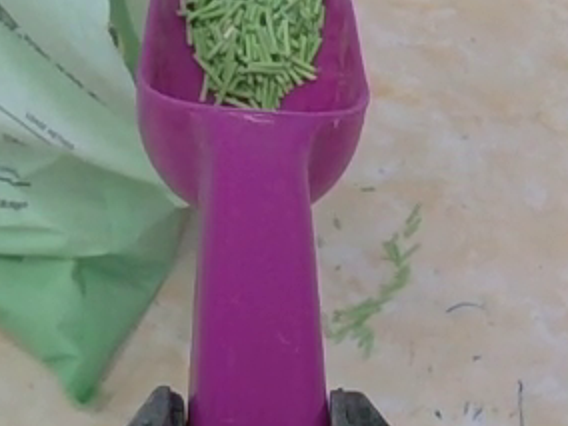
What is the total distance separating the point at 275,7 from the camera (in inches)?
10.23

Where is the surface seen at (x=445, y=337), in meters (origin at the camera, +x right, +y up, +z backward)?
(0.077, -0.059, -0.408)

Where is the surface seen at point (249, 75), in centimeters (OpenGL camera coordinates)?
(-1.0, 3.8, -24.6)

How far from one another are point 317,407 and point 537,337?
0.303 metres

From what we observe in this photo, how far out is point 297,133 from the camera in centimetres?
19.0

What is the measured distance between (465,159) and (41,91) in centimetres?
24.8

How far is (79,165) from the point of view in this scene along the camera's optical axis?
14.17 inches

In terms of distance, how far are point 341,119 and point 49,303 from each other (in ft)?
0.707

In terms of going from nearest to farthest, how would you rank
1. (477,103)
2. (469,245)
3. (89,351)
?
(89,351)
(469,245)
(477,103)

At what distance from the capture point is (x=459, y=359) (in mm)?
402

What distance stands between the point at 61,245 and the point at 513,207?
0.232 m

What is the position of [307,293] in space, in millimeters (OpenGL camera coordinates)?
(4, -14, -151)

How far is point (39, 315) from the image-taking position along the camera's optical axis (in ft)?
1.226

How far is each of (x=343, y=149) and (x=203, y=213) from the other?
5.0cm

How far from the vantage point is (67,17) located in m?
0.262

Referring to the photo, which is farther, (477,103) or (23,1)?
(477,103)

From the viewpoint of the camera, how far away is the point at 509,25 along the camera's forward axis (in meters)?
0.538

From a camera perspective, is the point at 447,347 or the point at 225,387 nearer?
the point at 225,387

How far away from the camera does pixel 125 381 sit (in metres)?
0.388

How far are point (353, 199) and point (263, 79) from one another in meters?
0.214

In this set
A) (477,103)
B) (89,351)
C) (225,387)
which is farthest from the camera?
(477,103)

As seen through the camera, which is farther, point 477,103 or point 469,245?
point 477,103

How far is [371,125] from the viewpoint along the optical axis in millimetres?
483
